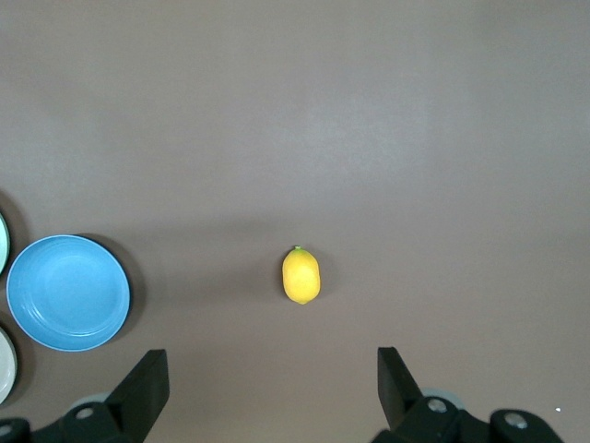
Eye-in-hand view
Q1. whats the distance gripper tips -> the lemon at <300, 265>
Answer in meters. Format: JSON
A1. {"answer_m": 0.389}

